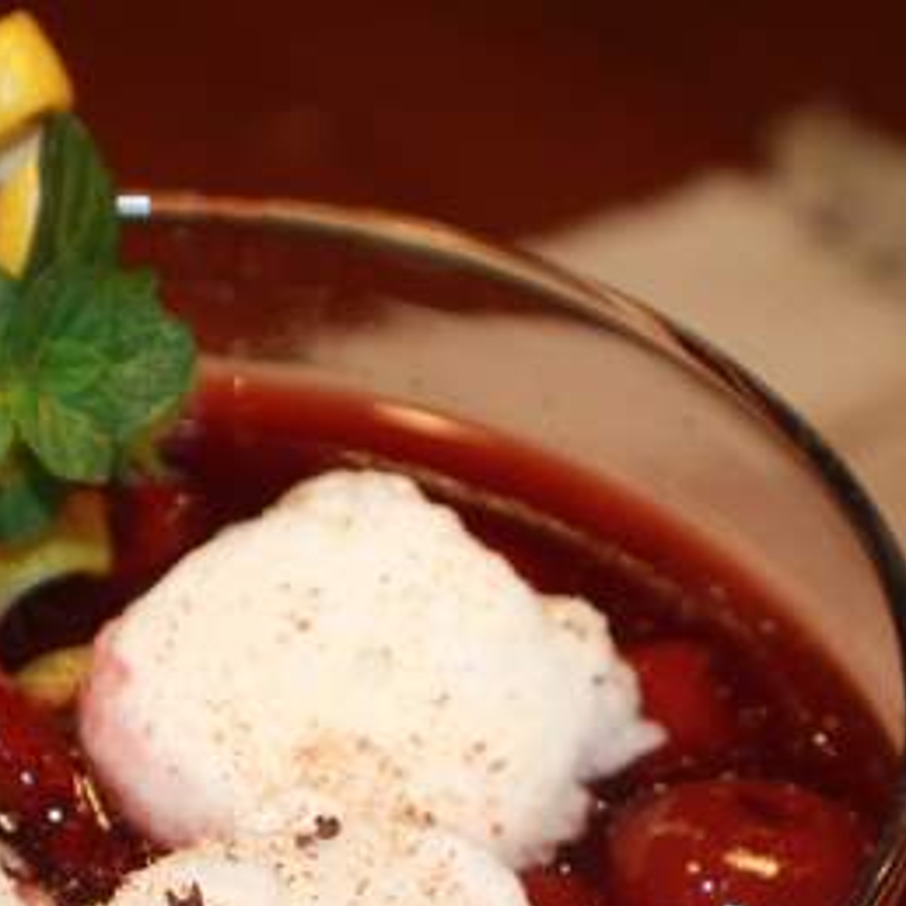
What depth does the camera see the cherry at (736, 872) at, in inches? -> Close to 12.0 inches.
